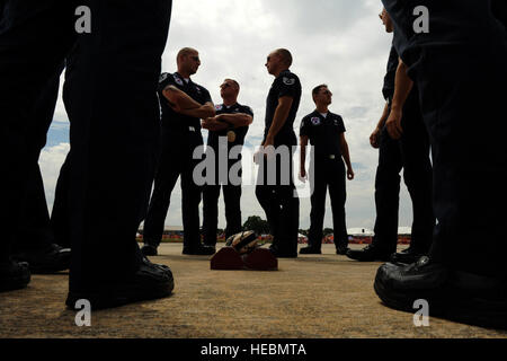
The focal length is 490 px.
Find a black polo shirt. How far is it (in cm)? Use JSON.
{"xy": [272, 104], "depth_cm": 455.6}
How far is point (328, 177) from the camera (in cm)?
514.6
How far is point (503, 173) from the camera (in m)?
1.610
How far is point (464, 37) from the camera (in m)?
1.643
